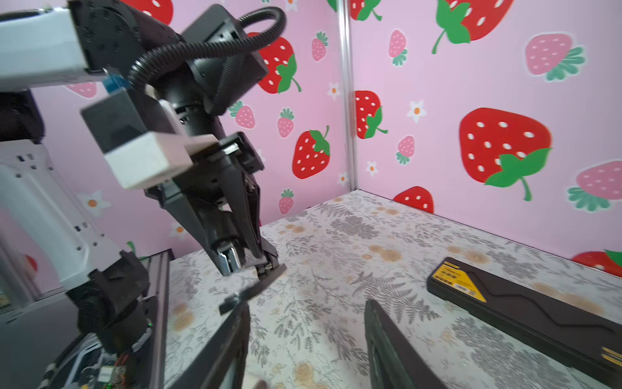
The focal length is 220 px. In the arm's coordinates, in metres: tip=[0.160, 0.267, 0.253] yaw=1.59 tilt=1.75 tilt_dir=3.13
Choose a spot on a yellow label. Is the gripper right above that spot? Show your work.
Yellow label: pixel (448, 274)
Where the gripper would land: below the picture
Error right in the picture ≈ 0.238 m
Error up in the picture ≈ 0.261 m
Picture right, in the arm's axes = (cos(yaw), sin(yaw)) = (cos(1.59), sin(1.59)) = (-0.019, 1.000)
Picture up, in the arm's axes = (-sin(yaw), cos(yaw)) = (-1.000, -0.019)
Move = error right × picture right + error up × picture up = 0.238 × (-0.019, 1.000) + 0.261 × (-1.000, -0.019) = (-0.266, 0.233) m
Target = tip + move = (0.160, 0.267) + (-0.266, 0.233) = (-0.106, 0.500) m
Length of the move = √((-0.266)² + 0.233²) = 0.354 m
Lined up (within 0.02 m)? 0.354 ≥ 0.02, so no
